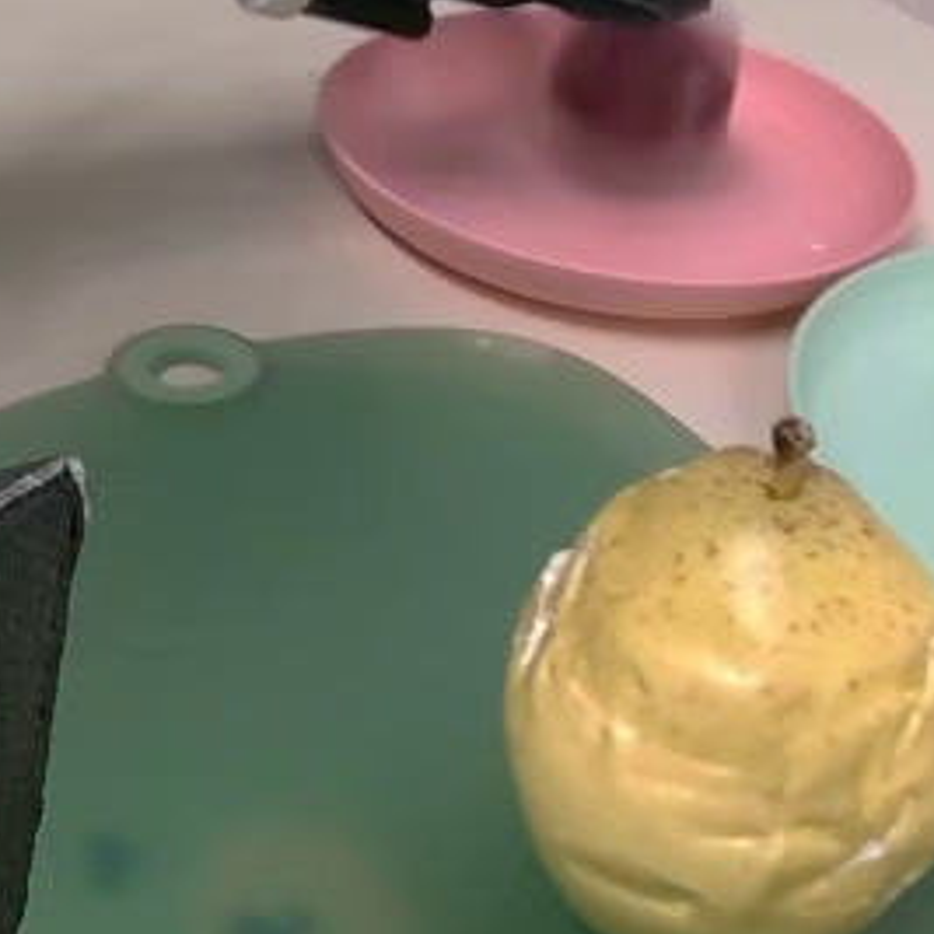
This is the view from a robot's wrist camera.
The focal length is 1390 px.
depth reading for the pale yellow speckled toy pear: 0.185 metres.
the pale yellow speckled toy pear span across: 0.070 metres.
